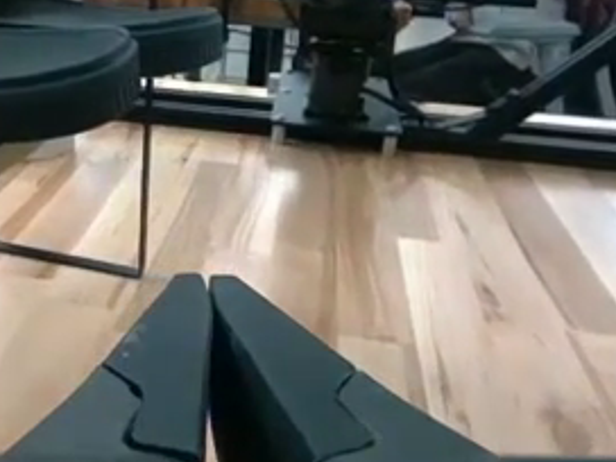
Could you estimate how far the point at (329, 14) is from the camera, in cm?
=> That's 72.5 cm.
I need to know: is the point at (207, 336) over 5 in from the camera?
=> no
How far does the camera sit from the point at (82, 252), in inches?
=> The depth is 19.7 in.
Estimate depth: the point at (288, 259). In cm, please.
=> I'd say 53.2 cm.
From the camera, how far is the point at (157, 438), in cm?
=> 6.1 cm, roughly.
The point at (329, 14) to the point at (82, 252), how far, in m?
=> I get 0.366 m.
